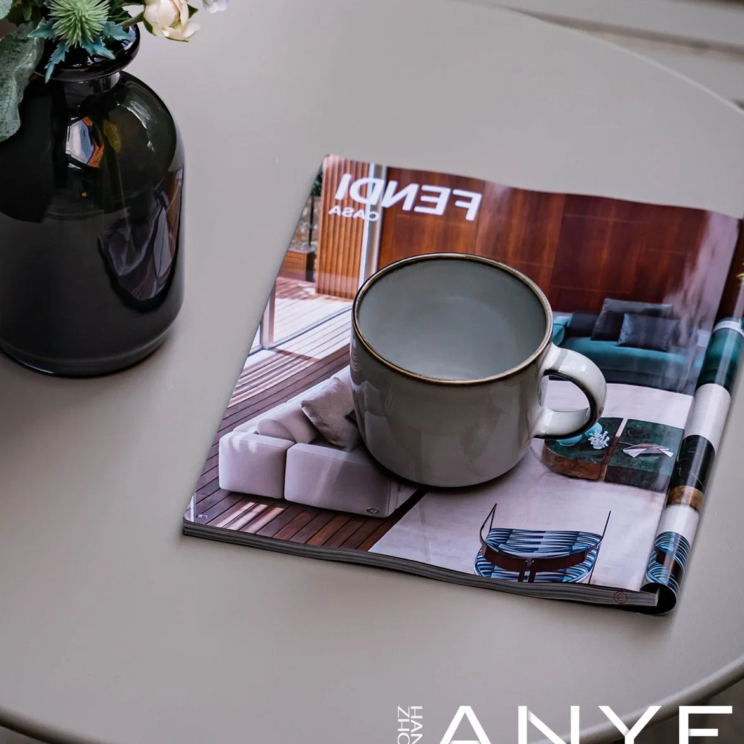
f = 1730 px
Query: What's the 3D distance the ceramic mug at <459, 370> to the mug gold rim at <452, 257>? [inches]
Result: 2.2 inches
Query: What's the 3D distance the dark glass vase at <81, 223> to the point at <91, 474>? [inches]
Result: 4.7 inches
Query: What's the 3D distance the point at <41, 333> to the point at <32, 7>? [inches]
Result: 6.3 inches
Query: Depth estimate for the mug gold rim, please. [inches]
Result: 32.3 inches
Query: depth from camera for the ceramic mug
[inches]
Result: 32.8 inches
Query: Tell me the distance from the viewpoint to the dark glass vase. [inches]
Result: 30.5 inches
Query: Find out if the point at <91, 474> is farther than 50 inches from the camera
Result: nope
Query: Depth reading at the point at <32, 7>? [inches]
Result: 29.2 inches
